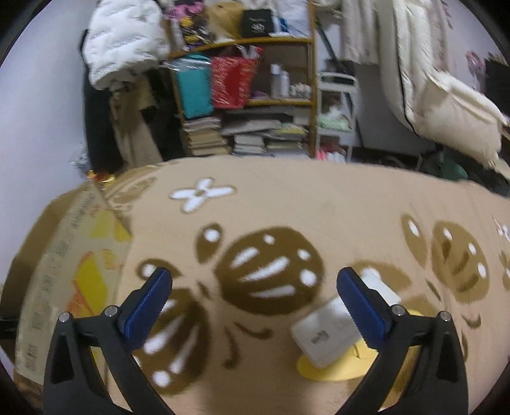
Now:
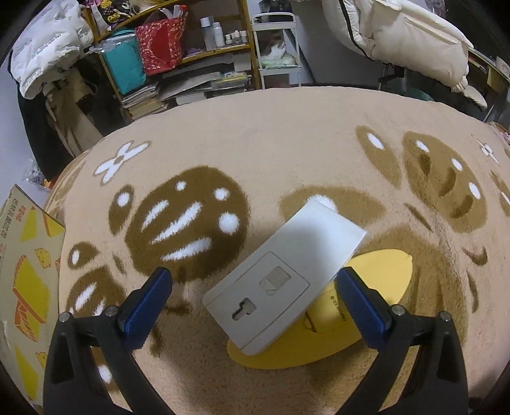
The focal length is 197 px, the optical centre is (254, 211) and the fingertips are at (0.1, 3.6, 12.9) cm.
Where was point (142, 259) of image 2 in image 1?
[231, 292]
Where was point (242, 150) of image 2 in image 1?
[319, 221]
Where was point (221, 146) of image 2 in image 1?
[302, 213]
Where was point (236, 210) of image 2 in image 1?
[315, 269]
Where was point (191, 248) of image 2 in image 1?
[277, 291]
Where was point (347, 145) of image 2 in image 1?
[393, 229]
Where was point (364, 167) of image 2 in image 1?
[402, 249]
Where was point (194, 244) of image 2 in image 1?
[280, 289]
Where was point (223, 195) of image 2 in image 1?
[305, 256]
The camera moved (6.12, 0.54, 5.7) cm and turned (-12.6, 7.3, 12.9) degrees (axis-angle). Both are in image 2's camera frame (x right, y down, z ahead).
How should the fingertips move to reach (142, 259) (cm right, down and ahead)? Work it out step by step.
Match in image 1: (231, 292)
Lens distortion: too large to triangulate
Estimated depth ≈ 14.5 cm
Right of the camera ≈ -9.6 cm
Down from the camera ≈ 4.2 cm
Offset = (right, down, depth) − fingertips = (-9.6, 4.2, 14.5) − (0.1, 3.6, 12.9) = (-9.7, 0.6, 1.6) cm
Would closing now pinch that exact spot? no
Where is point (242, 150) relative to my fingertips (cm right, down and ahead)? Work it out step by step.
Match in image 1: (319, 221)
Lens distortion: too large to triangulate
Estimated depth ≈ 20.0 cm
Right of the camera = (x − centre x) × depth / focal length = (242 − 254) × 20.0 / 197 = -1.2 cm
Down from the camera = (y − centre y) × depth / focal length = (150 − 211) × 20.0 / 197 = -6.2 cm
Offset = (right, down, depth) − fingertips = (-1.2, -6.2, 20.0) − (0.1, 3.6, 12.9) = (-1.3, -9.8, 7.1) cm
Would closing now pinch that exact spot? no
